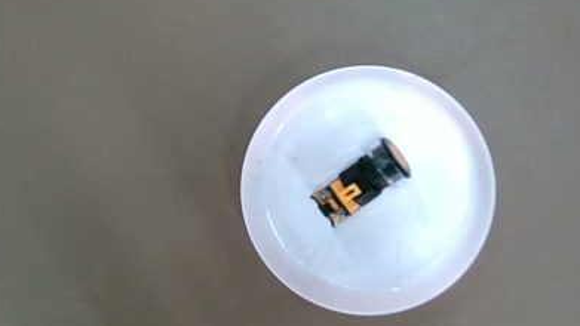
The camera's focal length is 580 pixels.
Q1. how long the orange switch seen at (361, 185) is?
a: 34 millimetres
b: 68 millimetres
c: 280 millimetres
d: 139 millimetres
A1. b: 68 millimetres

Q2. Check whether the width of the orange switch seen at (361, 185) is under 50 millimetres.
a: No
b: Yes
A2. b: Yes

